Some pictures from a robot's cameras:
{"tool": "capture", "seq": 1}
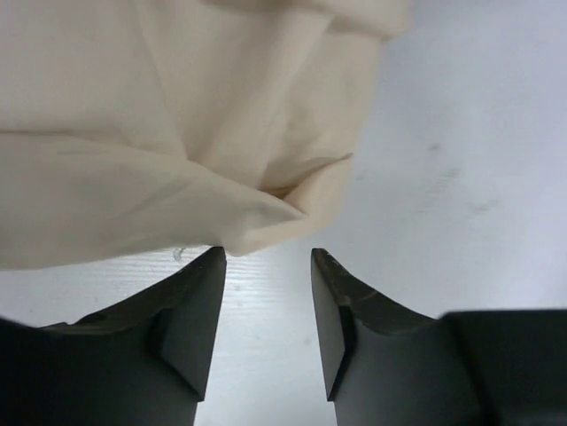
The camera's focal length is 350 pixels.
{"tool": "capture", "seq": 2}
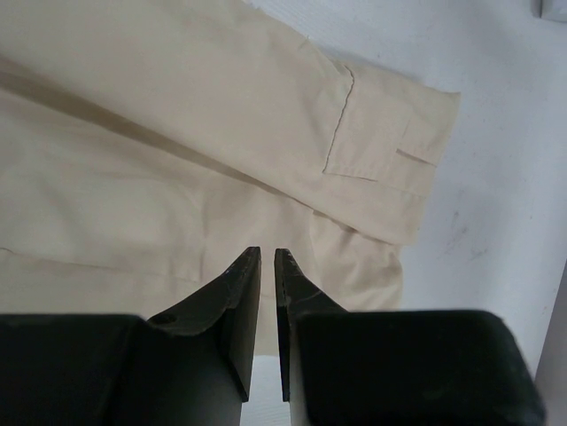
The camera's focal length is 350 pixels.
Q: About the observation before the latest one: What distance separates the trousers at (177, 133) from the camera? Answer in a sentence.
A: The distance from the camera to the trousers at (177, 133) is 7.7 inches.
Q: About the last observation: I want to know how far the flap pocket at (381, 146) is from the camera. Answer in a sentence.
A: The flap pocket at (381, 146) is at a depth of 11.0 inches.
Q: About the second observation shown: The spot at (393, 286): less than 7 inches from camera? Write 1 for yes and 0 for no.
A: 0
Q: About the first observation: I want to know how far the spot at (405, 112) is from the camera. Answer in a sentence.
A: The scene depth at the spot at (405, 112) is 10.3 inches.
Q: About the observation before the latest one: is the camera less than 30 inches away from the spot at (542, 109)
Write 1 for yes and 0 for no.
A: 1
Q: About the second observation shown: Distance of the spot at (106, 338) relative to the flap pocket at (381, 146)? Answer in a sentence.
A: From the flap pocket at (381, 146) to the spot at (106, 338) it is 10.8 inches.
